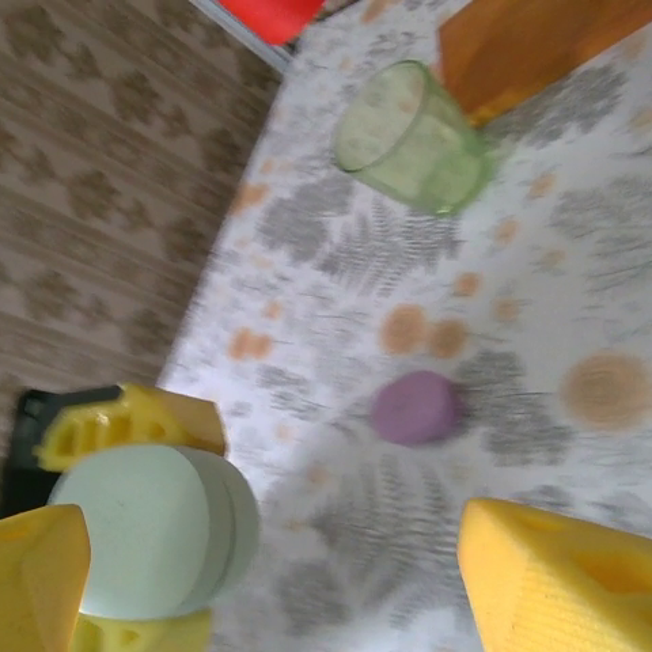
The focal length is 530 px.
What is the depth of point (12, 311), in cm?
65.7
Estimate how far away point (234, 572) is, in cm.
12.5
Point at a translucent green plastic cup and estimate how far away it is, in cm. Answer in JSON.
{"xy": [406, 141], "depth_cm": 32.7}
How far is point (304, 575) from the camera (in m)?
0.386
